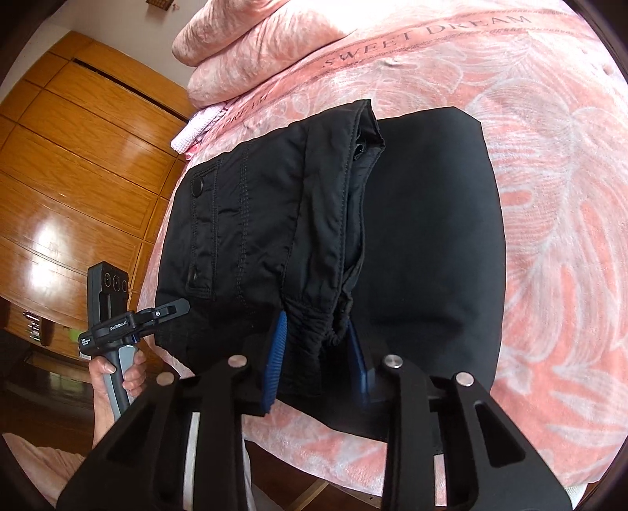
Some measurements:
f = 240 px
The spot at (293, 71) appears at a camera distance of 44.4 cm.
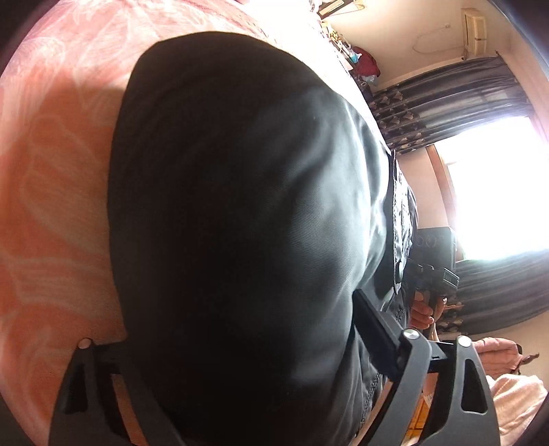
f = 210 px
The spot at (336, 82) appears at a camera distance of 47.8 cm.
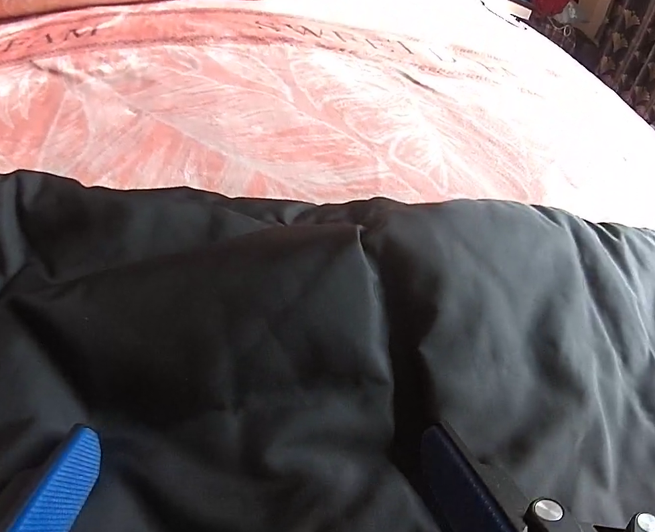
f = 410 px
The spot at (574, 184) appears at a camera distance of 33.2 cm.
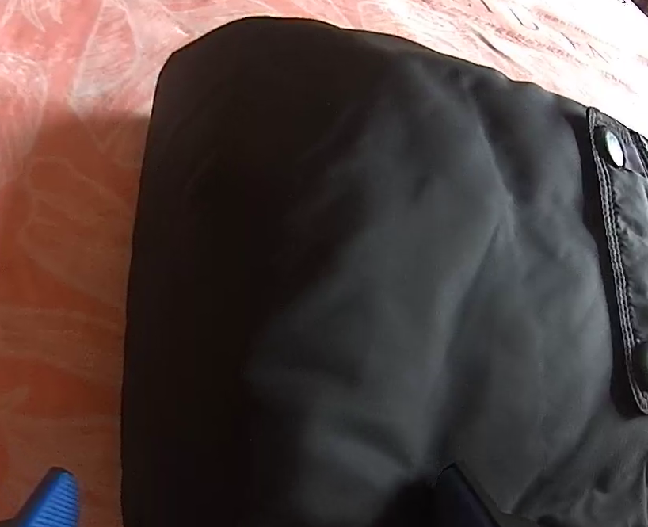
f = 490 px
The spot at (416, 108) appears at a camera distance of 14.5 cm.
